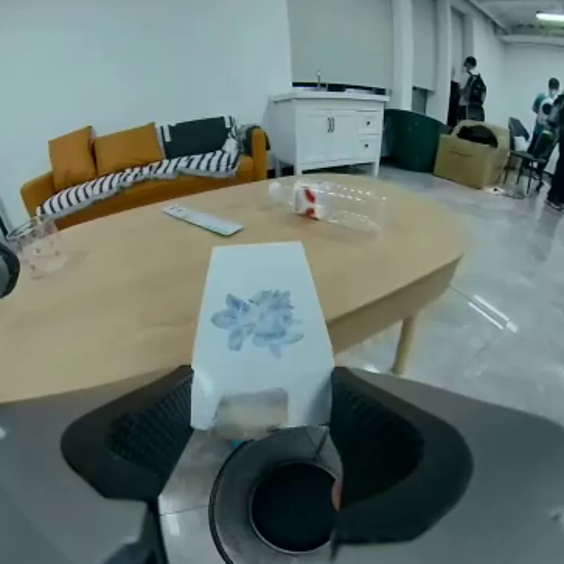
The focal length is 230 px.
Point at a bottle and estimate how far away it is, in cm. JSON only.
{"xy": [336, 202], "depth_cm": 36.5}
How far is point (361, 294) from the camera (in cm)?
24.5
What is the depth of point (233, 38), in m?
1.579
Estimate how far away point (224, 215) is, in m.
0.459
